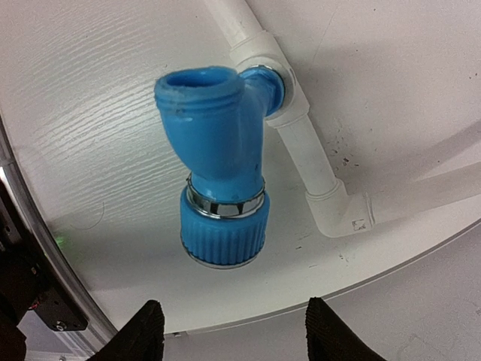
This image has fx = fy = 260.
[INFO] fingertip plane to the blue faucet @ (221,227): 1.5 centimeters
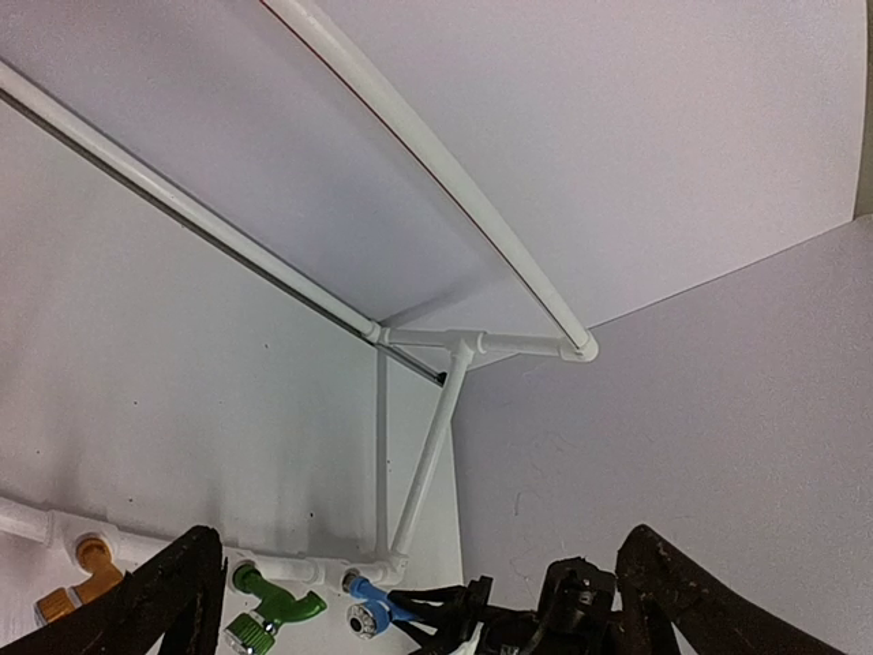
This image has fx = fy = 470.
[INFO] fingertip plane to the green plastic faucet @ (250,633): 9.3 centimeters
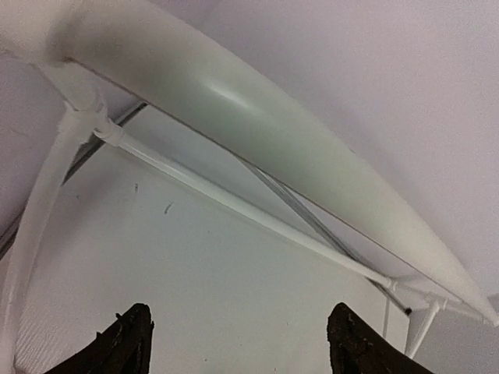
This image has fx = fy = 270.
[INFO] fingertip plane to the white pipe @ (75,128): 13.1 centimeters
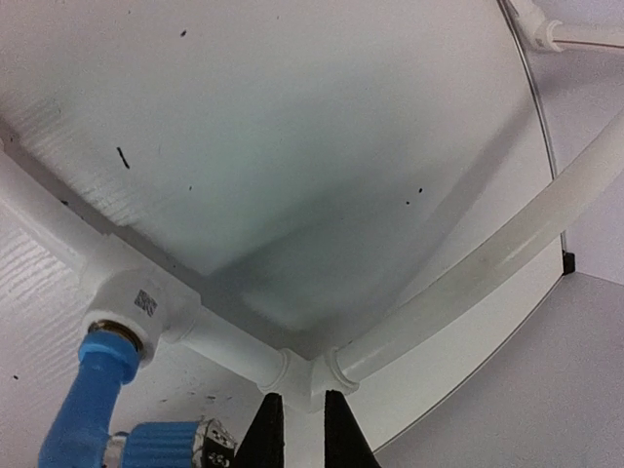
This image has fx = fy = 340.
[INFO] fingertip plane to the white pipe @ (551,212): 7.3 centimeters
